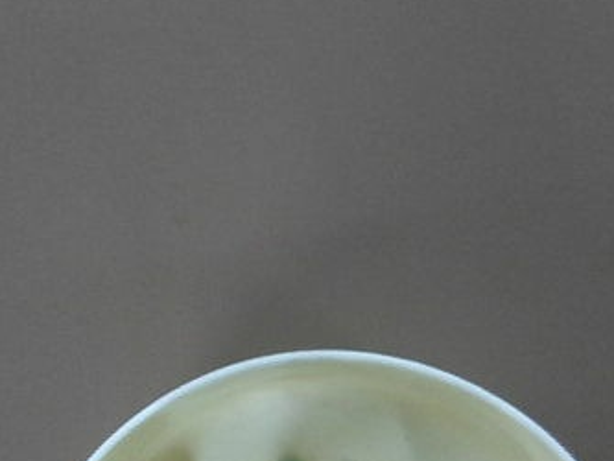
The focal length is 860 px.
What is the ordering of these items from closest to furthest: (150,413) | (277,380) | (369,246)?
1. (150,413)
2. (277,380)
3. (369,246)

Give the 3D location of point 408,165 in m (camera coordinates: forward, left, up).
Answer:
(0.205, -0.024, 0.015)

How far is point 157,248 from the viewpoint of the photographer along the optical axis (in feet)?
0.671

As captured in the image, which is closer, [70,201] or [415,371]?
[415,371]

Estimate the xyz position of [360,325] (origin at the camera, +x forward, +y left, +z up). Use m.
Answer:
(0.203, -0.013, -0.023)

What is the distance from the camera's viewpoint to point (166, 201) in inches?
8.06

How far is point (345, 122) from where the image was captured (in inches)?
8.07

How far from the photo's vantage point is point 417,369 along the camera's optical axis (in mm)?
172

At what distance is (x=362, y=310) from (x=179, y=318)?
4.4 centimetres

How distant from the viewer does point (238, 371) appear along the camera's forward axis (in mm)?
163

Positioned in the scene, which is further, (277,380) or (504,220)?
(504,220)

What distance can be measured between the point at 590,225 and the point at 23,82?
13.9cm

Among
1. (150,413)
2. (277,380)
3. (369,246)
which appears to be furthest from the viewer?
(369,246)

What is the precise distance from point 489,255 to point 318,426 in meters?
0.057

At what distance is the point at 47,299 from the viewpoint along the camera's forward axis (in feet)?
0.669

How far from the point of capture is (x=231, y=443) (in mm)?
189

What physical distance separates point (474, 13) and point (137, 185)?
0.090 m

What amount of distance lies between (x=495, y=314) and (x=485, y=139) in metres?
0.041

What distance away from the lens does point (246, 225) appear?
20.5 cm

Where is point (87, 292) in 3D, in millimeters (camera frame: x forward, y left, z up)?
(204, 53, -15)

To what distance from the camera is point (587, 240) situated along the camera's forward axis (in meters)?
0.204

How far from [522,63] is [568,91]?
0.013 meters
